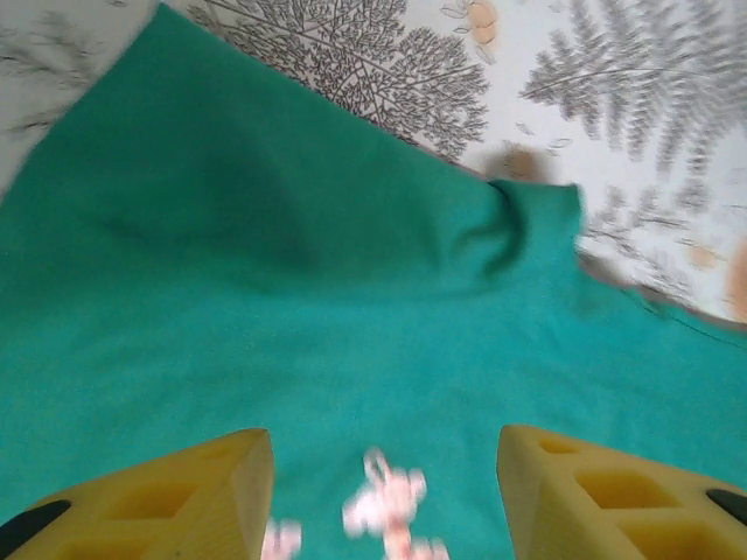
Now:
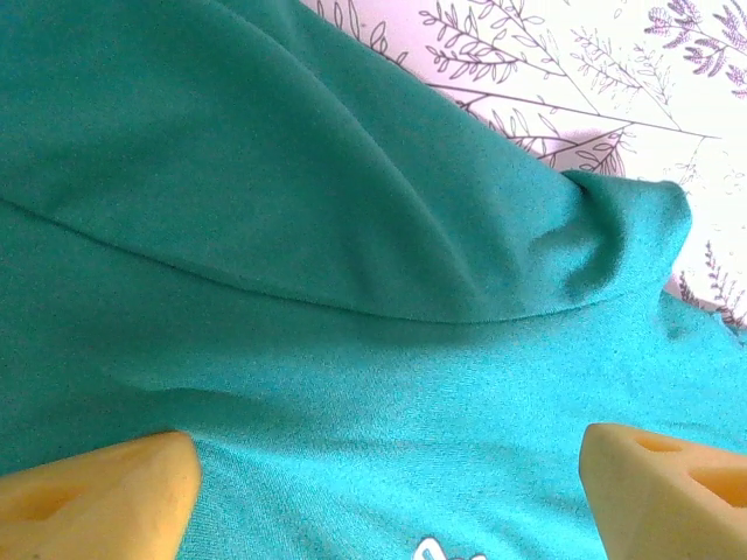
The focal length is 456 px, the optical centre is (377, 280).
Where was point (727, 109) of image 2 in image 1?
out of view
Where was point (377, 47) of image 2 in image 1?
out of view
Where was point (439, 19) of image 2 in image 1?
out of view
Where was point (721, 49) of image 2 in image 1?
out of view
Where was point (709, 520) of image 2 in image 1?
on the gripper
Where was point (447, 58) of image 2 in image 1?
out of view
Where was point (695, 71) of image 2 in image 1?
out of view
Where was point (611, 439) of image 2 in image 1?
on the gripper
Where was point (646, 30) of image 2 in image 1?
out of view
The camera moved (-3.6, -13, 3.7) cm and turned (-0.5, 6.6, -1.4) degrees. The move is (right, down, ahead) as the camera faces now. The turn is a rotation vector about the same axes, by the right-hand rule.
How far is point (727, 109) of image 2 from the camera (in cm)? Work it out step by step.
In image 1: out of view, so can't triangulate
Estimated depth ≈ 17.6 cm
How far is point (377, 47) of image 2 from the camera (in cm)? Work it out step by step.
In image 1: out of view, so can't triangulate
Estimated depth ≈ 11.1 cm
